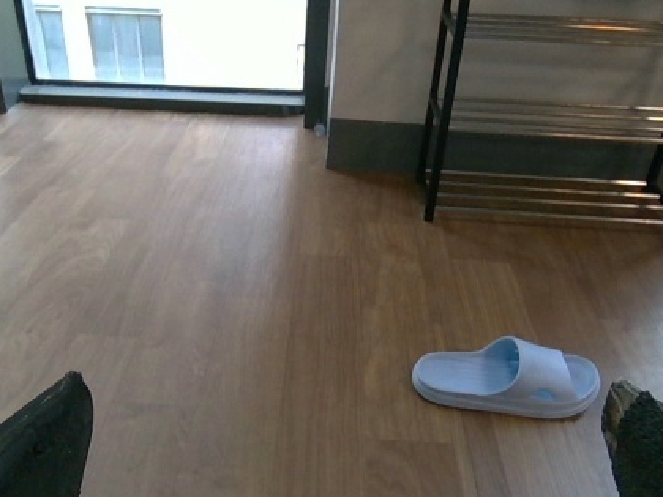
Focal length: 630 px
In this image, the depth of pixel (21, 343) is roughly 33.7 in.
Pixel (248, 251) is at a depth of 43.3 in.
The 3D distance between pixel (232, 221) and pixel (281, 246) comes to 5.2 in.
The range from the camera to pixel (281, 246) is 43.9 in.
